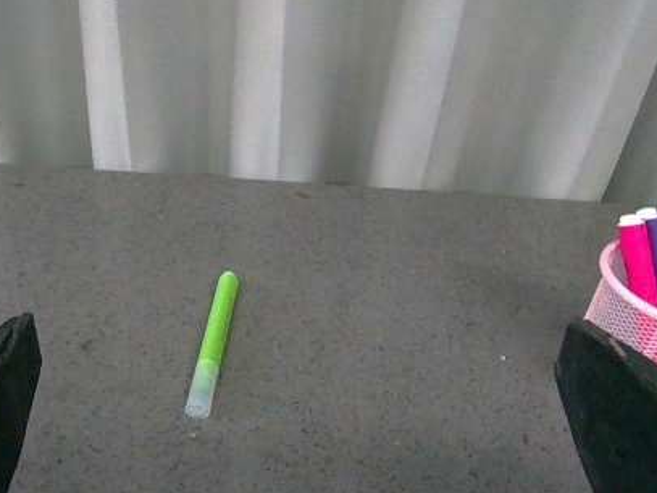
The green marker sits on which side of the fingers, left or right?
Left.

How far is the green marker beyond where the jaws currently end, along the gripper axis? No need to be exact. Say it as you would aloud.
Twenty-two centimetres.

